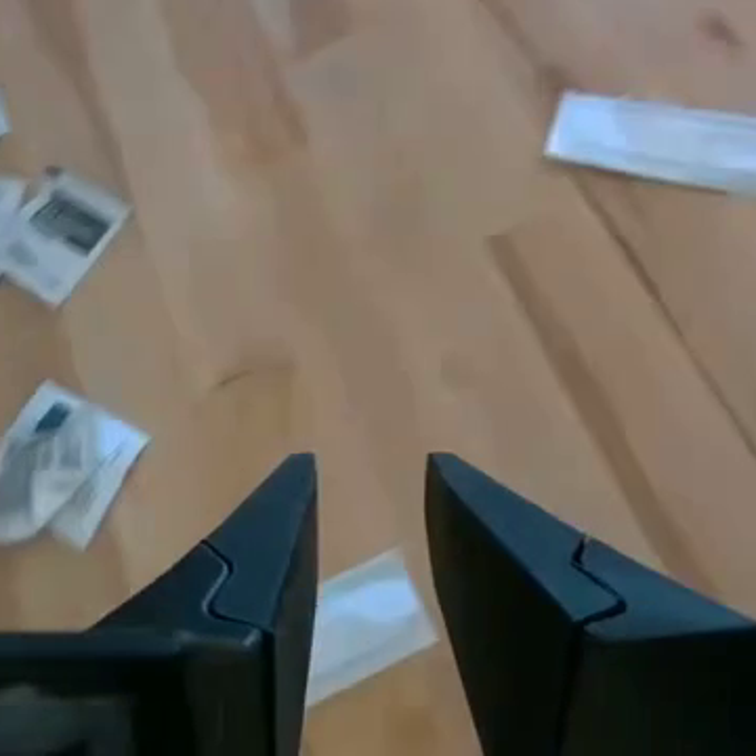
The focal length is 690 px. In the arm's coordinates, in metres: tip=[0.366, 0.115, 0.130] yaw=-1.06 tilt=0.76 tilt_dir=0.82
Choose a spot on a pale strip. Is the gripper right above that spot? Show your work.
Pale strip: at (366, 616)
Going straight down, the gripper lands at: (462, 560)
Gap right in the image ≈ -0.034 m
Gap up in the image ≈ -0.019 m
Image right, in the arm's axes = (cos(yaw), sin(yaw)) = (cos(-1.06), sin(-1.06)) = (0.489, -0.872)
Image up, in the arm's axes = (-sin(yaw), cos(yaw)) = (0.872, 0.489)
Move = gap right * image right + gap up * image up = -0.034 * (0.489, -0.872) + (-0.019) * (0.872, 0.489) = (-0.033, 0.020) m
Goal = tip + move = (0.366, 0.115) + (-0.033, 0.020) = (0.333, 0.135) m
Distance to move = sqrt((-0.033)^2 + 0.020^2) = 0.039 m
Lined up (within 0.02 m)? 0.039 >= 0.02, so no
